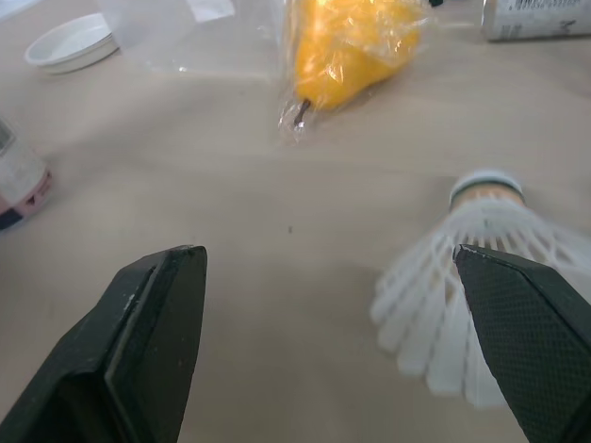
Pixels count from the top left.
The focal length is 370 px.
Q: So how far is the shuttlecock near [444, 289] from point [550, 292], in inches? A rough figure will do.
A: about 3 inches
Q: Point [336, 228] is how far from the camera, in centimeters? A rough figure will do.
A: about 17 centimeters
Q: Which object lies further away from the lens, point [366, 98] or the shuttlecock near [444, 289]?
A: point [366, 98]
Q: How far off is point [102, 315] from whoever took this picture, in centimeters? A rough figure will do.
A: about 6 centimeters
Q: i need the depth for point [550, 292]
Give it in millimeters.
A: about 68 millimeters
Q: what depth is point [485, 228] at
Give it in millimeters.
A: about 142 millimeters
